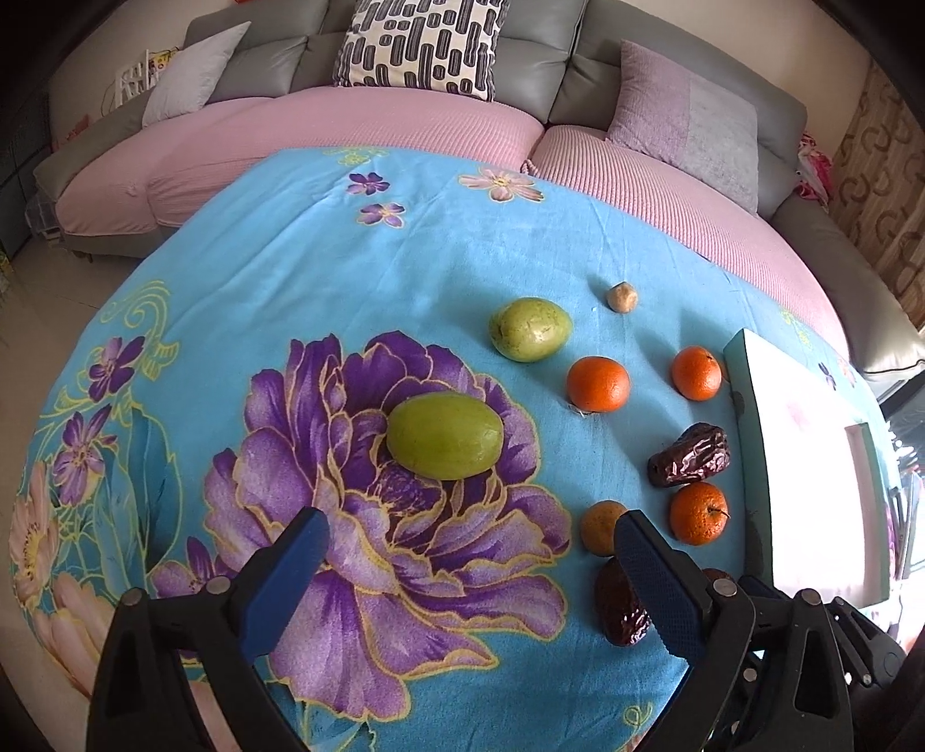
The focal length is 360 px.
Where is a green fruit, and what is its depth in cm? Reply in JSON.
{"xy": [444, 435], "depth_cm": 14.4}
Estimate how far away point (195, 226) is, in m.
0.217
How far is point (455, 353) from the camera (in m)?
0.199
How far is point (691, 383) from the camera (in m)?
0.206
